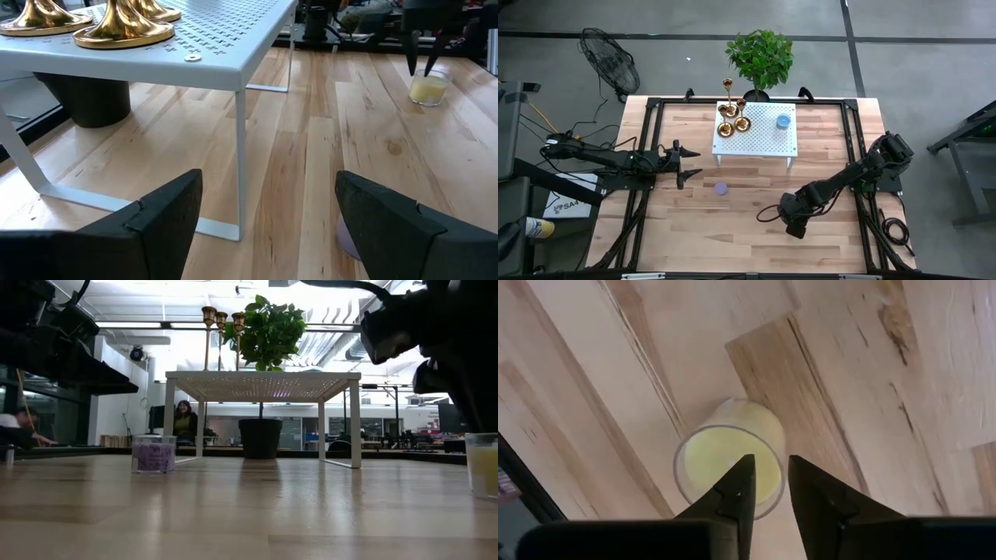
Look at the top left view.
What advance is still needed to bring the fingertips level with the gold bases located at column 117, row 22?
3.4 in
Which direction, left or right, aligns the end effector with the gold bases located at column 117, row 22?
left
